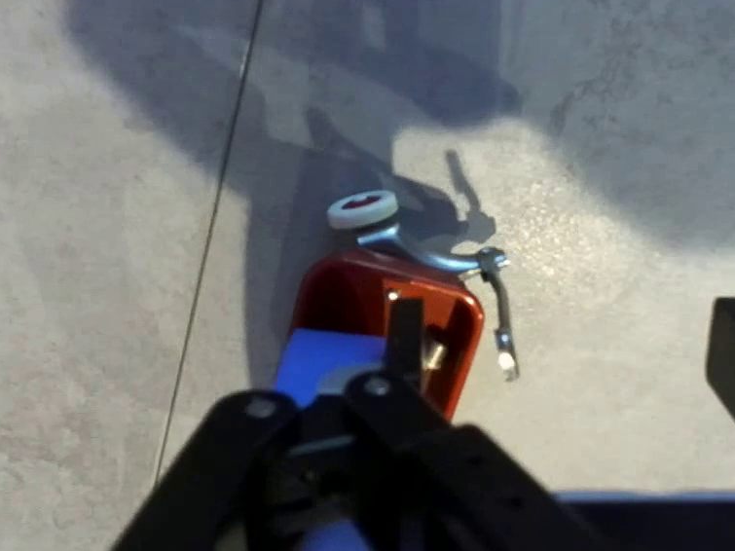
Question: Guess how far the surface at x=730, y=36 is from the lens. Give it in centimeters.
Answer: 19.7

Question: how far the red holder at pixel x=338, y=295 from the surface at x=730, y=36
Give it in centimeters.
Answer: 13.6

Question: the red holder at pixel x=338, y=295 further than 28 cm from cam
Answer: nope

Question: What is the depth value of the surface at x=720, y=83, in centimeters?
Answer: 20.2

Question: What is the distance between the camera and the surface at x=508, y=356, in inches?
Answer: 9.4

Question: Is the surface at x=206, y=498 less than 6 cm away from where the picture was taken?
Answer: nope

